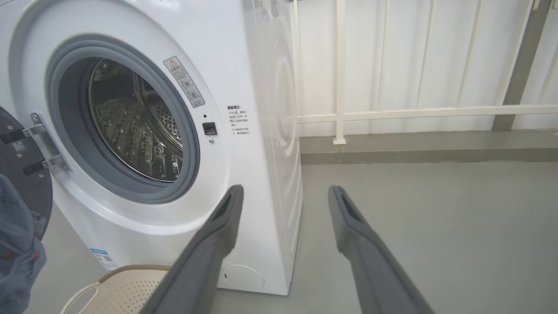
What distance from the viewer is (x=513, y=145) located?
0.916 metres

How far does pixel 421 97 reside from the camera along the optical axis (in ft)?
3.323

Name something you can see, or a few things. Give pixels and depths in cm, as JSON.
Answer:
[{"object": "white railing", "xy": [392, 113], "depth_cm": 104.3}]

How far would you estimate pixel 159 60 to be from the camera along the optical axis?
0.326m

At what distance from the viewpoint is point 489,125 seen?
41.74 inches

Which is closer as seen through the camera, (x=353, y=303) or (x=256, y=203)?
(x=256, y=203)

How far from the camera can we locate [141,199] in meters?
0.472

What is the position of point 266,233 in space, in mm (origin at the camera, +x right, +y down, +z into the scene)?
(-22, 152, 425)

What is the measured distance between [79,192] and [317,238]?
25.74 inches

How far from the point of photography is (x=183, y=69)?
12.75 inches

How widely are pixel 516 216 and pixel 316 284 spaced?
2.274 ft

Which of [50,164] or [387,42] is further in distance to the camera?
[387,42]

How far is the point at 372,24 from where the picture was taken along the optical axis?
36.57 inches

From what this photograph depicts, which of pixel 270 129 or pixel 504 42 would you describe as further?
pixel 504 42

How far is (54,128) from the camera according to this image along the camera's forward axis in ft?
1.403

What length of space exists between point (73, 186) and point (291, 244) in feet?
1.809

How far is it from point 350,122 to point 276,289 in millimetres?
941

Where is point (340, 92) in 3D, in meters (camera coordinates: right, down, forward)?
(0.305, -0.310, 1.043)
